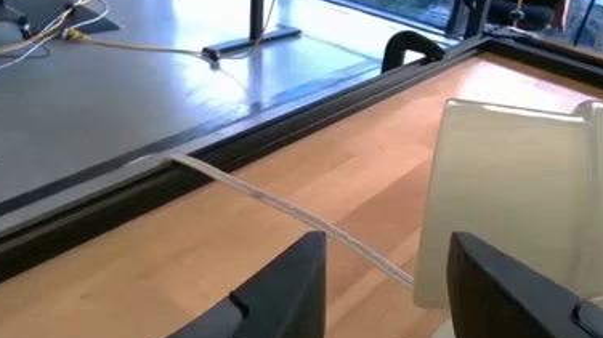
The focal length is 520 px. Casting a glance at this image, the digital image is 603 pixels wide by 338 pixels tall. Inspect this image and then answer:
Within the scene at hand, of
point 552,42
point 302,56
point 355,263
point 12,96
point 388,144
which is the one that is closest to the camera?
point 355,263

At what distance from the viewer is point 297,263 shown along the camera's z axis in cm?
8.7

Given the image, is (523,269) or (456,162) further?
(456,162)

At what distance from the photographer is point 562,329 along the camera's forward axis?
0.062 metres

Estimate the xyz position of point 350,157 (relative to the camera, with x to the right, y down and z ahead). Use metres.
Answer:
(0.043, -0.010, 0.446)

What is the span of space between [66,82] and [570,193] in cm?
283.0

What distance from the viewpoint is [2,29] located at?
3155mm

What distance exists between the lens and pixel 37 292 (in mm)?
282

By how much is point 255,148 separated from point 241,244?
0.117m

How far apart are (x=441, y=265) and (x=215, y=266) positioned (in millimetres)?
166

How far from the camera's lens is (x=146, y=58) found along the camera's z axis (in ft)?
9.852

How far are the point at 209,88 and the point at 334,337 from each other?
2567mm

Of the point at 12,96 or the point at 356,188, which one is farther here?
the point at 12,96

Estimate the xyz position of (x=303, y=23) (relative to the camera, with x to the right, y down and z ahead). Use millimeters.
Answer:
(25, -1073, 3820)

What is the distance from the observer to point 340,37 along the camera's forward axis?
3.637 metres

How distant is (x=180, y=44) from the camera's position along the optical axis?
323.7cm

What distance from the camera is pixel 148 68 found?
289.6cm

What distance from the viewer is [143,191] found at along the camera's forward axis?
35.5 cm

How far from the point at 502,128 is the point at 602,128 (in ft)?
0.115

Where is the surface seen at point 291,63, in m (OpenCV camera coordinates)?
(-0.057, -0.646, 3.181)

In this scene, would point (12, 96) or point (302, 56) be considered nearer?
point (12, 96)

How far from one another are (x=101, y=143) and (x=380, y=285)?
208.4 cm

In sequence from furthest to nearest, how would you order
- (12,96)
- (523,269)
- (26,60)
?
1. (26,60)
2. (12,96)
3. (523,269)
